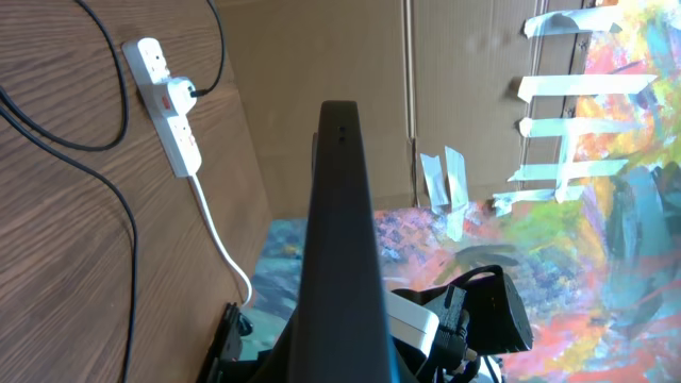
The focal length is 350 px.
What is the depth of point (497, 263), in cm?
116.5
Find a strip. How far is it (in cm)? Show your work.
Position in the image: (578, 84)
Opposite edges: (518, 90), (655, 79)
Size in the image = sqrt((655 - 518)^2 + (90 - 79)^2) = 137 px
Real size ≈ 34.2 cm
Distance = focal length * real size / size in the image = 350 * 34.2 / 137 = 87.4 cm
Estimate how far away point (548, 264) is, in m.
1.16
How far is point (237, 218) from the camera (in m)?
0.80
